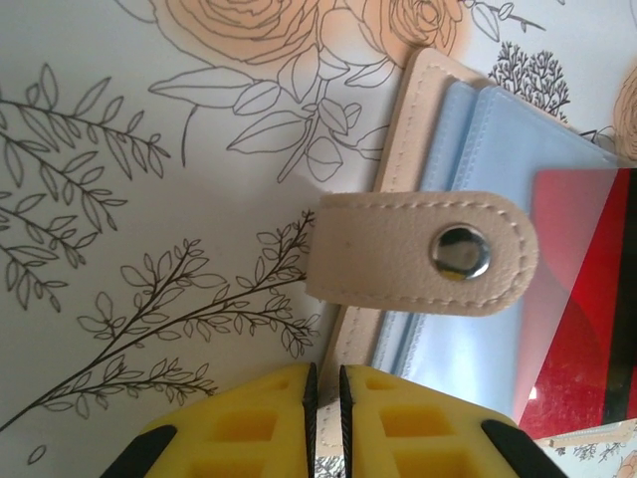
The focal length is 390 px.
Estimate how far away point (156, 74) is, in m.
0.071
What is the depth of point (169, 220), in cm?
7.7
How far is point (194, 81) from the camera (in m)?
0.074
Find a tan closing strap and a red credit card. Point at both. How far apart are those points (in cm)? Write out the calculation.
Tan closing strap: pixel (370, 258), depth ≈ 6.5 cm
Red credit card: pixel (580, 299), depth ≈ 12.0 cm
Gap in the image plane ≈ 7.5 cm
Depth gap = 12.0 − 6.5 = 5.5 cm
Distance = √(gap in the image plane² + depth gap²) = √(7.5² + 5.5²) = 9.3 cm
